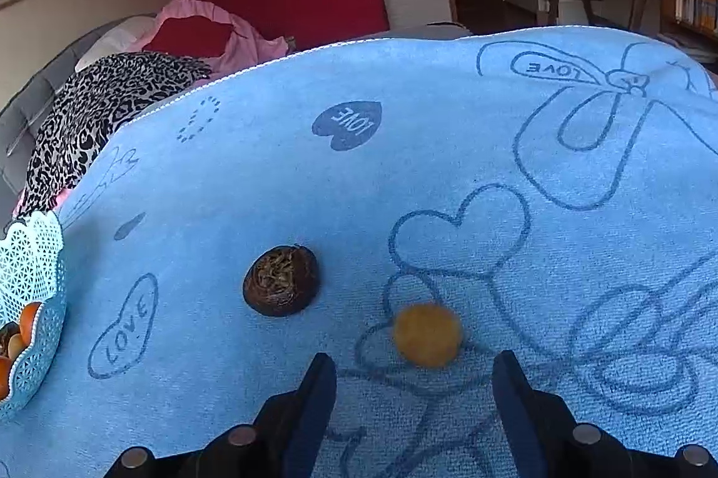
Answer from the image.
<question>Can you estimate how wide the small yellow-brown round fruit at (426, 330) actually is (inches)?</question>
<answer>1.1 inches</answer>
<question>Say the depth of the small yellow-brown round fruit at (426, 330). (Unit: inches)</question>
<answer>5.8 inches</answer>
<question>Now determine: the dark wrinkled fruit at (284, 277) or the cloth at (568, 187), which is farther from the camera?</question>
<answer>The cloth</answer>
